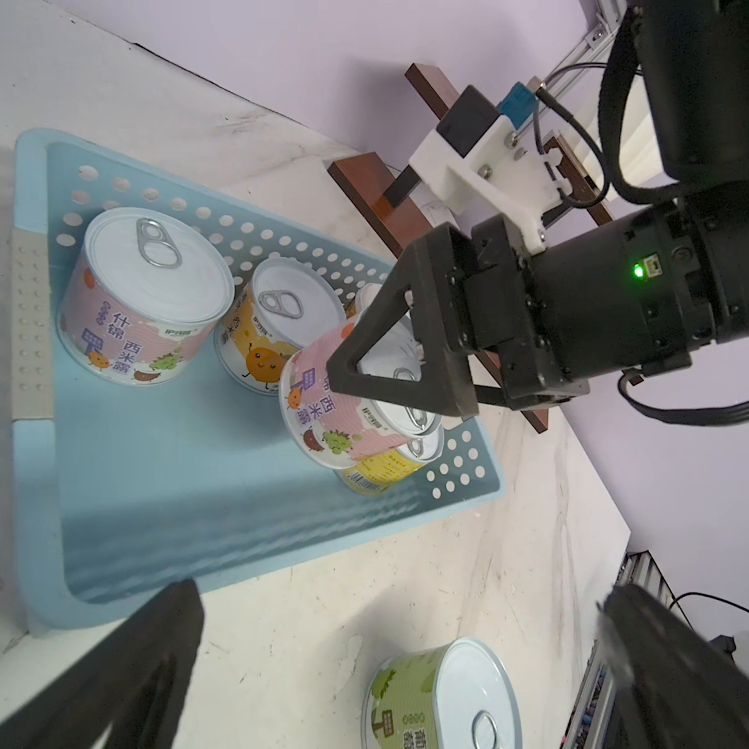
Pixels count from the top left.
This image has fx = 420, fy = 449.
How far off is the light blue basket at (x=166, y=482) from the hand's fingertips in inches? 7.8
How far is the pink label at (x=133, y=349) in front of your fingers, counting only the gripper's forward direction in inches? 5.6
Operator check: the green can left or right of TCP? right
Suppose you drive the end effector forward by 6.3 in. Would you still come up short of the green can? No
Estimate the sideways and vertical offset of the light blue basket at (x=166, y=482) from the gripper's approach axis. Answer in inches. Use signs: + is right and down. [-5.4, 2.9]
